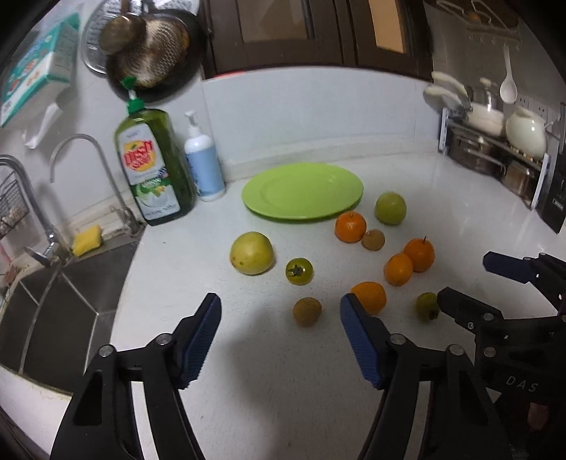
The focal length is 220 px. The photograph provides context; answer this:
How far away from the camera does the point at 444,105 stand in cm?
48.2

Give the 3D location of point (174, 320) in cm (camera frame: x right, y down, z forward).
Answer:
(-11.9, 9.1, 21.3)

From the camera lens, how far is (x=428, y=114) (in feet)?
1.634

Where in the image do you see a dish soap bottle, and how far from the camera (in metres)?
(156, 170), 0.320 metres

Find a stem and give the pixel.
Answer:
[425, 239]

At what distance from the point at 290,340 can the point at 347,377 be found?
0.208 ft

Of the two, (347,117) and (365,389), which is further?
(347,117)

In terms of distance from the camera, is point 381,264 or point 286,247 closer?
point 381,264

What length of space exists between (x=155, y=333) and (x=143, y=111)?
1.161 ft

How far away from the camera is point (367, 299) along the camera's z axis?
0.181 metres

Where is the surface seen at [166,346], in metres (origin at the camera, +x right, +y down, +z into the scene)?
(-0.044, 0.041, 0.068)

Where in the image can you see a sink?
[53,301]

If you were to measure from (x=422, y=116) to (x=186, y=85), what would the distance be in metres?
0.672

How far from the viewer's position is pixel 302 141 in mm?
487

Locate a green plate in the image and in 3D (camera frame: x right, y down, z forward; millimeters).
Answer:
(302, 191), at (42, -91, 397)

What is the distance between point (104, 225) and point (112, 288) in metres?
0.166

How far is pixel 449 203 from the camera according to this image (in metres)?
0.327

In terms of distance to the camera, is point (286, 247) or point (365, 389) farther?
point (286, 247)

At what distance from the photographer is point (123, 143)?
271 mm

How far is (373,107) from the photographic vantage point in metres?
0.463

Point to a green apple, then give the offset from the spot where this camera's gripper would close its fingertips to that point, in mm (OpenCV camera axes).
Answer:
(390, 208), offset (157, -81, 148)

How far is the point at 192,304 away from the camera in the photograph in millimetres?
230

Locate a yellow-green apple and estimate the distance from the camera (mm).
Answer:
(252, 253), 231 mm
